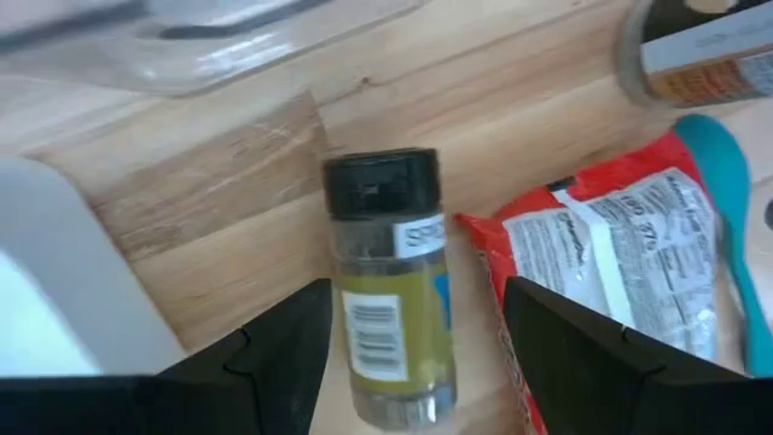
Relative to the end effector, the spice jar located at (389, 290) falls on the left.
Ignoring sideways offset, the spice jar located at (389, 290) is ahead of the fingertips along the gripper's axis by 16 mm.
